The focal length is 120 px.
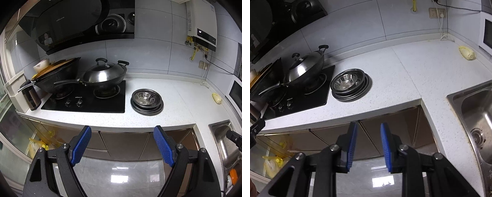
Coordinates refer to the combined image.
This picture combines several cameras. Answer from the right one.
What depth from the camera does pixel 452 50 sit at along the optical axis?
65.8 cm

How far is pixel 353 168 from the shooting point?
107.1cm

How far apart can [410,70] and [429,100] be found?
0.226m

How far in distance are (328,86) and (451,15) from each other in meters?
1.123

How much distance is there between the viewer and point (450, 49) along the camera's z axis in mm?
669

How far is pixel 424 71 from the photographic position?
56.9cm

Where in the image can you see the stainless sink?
[489,118]

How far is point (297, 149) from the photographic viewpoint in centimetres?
81.0

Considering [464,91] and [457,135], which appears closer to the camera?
[457,135]

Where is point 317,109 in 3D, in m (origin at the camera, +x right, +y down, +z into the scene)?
(-0.287, 0.059, 0.575)

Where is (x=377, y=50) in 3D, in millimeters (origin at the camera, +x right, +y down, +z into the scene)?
(49, -382, 872)

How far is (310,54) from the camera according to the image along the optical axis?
24.22 inches

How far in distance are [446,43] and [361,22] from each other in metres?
0.713

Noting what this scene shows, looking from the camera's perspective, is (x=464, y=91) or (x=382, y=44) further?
(x=382, y=44)

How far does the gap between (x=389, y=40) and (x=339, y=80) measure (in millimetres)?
527

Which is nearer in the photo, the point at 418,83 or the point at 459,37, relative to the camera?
the point at 418,83

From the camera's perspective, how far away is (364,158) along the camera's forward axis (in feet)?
3.565

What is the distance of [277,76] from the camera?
2.060ft
